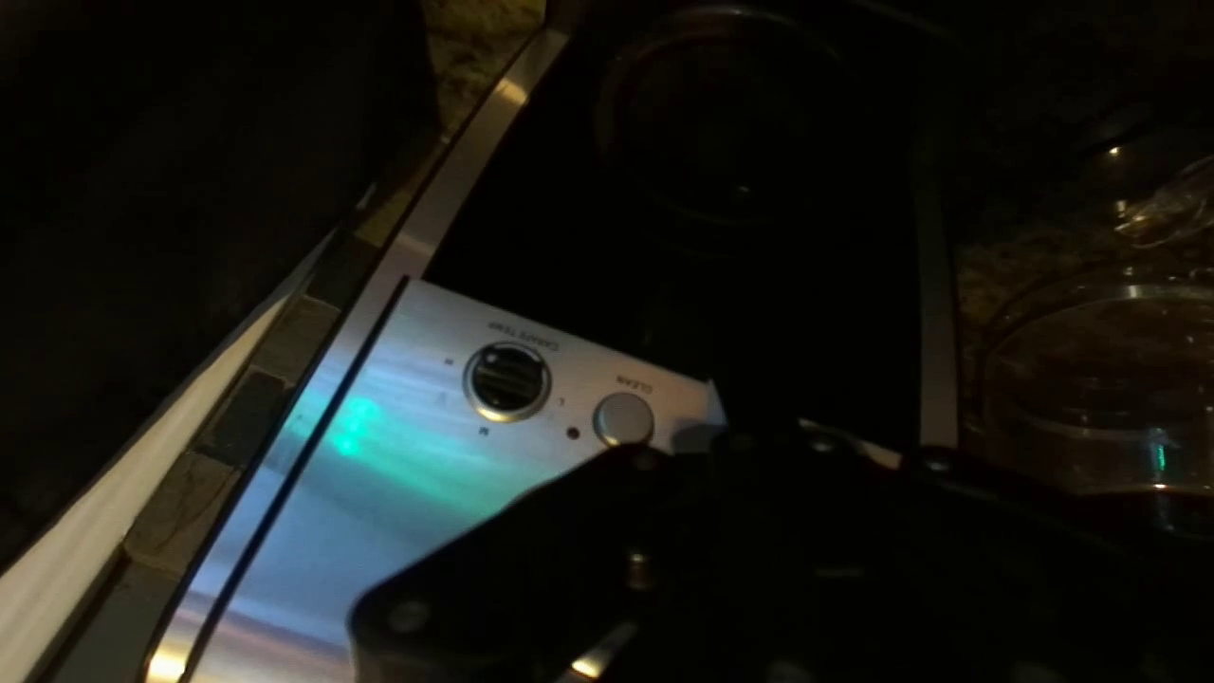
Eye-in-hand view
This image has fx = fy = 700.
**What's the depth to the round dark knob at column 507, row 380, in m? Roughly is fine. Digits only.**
0.16

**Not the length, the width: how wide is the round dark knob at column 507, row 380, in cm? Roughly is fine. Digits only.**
2

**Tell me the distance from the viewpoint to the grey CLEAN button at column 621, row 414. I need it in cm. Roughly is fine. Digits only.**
16

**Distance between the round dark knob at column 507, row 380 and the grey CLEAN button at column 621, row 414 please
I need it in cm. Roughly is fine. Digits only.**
3

